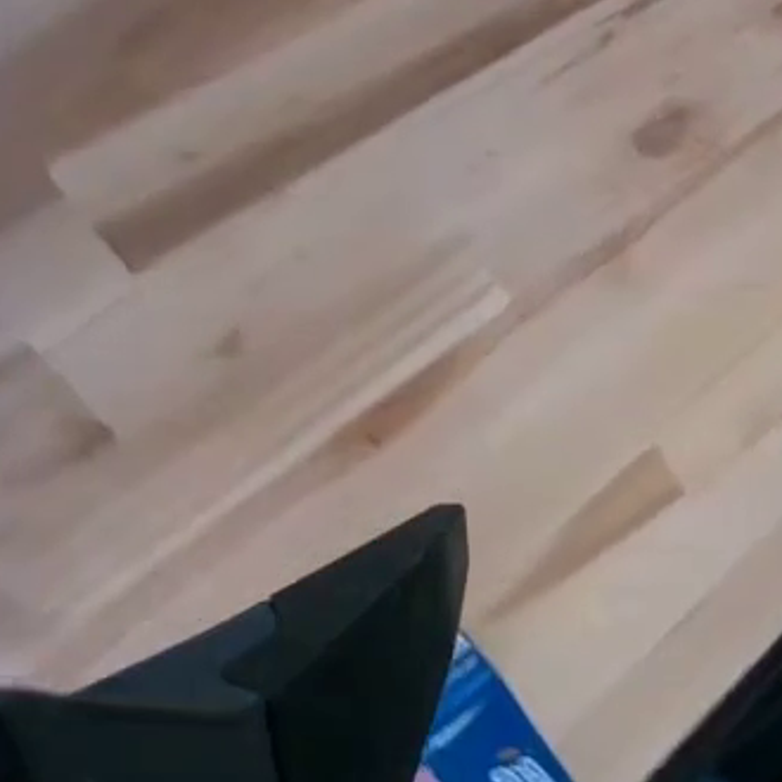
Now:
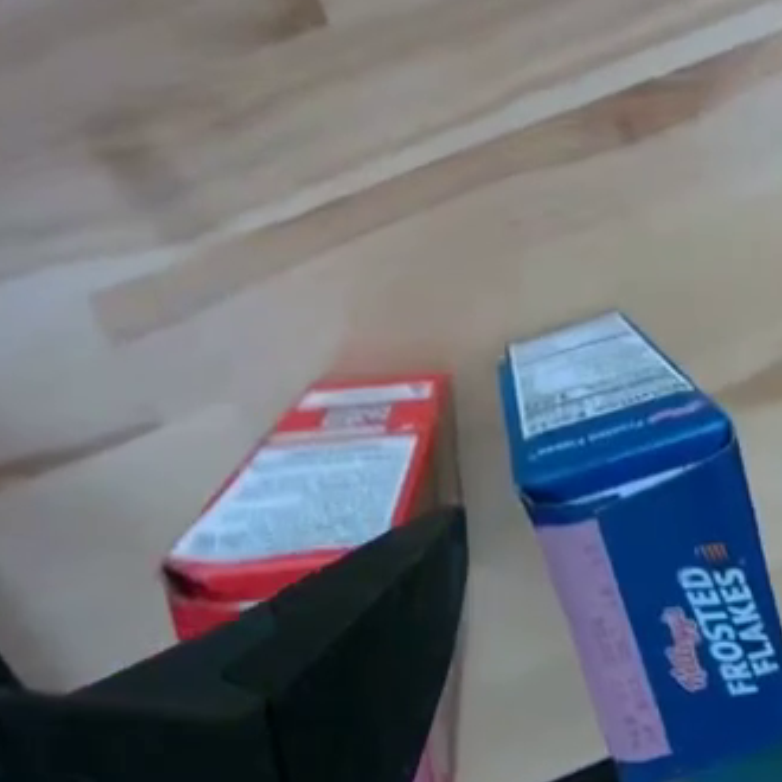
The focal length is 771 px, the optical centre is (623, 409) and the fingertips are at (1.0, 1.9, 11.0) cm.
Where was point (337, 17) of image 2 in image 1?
[122, 430]
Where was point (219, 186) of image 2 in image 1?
[53, 591]
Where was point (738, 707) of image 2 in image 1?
out of view
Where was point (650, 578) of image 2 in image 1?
out of view
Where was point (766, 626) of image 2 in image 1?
out of view
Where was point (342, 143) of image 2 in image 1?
[151, 521]
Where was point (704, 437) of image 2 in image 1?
[479, 687]
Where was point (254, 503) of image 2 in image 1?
out of view
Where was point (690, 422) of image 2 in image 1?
[468, 678]
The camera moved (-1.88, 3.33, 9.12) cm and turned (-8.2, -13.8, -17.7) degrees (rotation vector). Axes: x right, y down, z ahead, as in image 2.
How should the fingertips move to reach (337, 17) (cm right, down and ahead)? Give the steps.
In image 1: (122, 430)
Lens distortion: small
Without the rotation = (122, 430) rotated by (8.2, 13.8, 17.7) degrees = (377, 212)
Parallax in y = 212 - 17 = 195 px
Pixels from centre = 212 - 409 = -197 px
Depth = (focal length * move down - pixels from centre * move ahead) / parallax = (771 * 3.33 - (-197) * 9.12) / 195 = (2567.43 - (-1796.64)) / 195 = 4364.07 / 195 = 22.4 cm
Right of the camera = (x - centre x) * depth / focal length = (337 - 623) * 22.4 / 771 = -8.3 cm
Down from the camera = (y - centre y) * depth / focal length = (17 - 409) * 22.4 / 771 = -11.4 cm
From the fingertips = (right, down, depth) - fingertips = (-8.3, -11.4, 22.4) - (1.0, 1.9, 11.0) = (-9.3, -13.3, 11.4) cm
Would the fingertips close on that exact spot? no
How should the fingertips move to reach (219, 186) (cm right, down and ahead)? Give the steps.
In image 1: (53, 591)
Lens distortion: small
Without the rotation = (53, 591) rotated by (8.2, 13.8, 17.7) degrees = (294, 333)
Parallax in y = 333 - 186 = 147 px
Pixels from centre = 333 - 409 = -76 px
Depth = (focal length * move down - pixels from centre * move ahead) / parallax = (771 * 3.33 - (-76) * 9.12) / 147 = (2567.43 - (-693.12)) / 147 = 3260.55 / 147 = 22.2 cm
Right of the camera ~ -11.8 cm
Down from the camera ~ -6.5 cm
From the fingertips = (right, down, depth) - fingertips = (-11.8, -6.5, 22.2) - (1.0, 1.9, 11.0) = (-12.8, -8.4, 11.2) cm
Would the fingertips close on that exact spot? no
